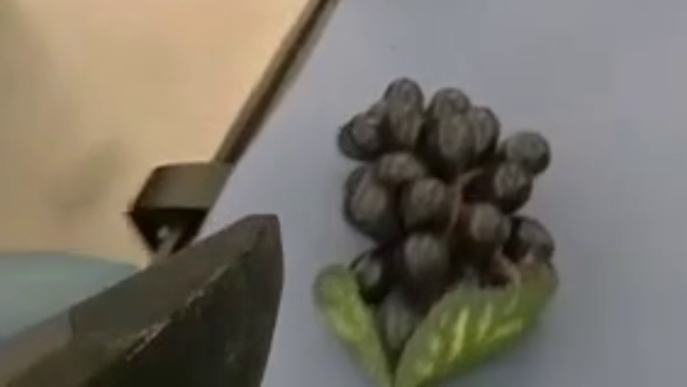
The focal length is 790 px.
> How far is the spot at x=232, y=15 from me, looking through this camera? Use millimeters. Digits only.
1922
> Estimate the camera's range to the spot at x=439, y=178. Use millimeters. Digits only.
265
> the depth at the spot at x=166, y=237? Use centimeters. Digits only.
34.5
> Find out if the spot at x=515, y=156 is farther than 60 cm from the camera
No.
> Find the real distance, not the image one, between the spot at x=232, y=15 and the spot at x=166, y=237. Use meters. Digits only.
1.650
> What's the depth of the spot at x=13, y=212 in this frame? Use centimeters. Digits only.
159.7
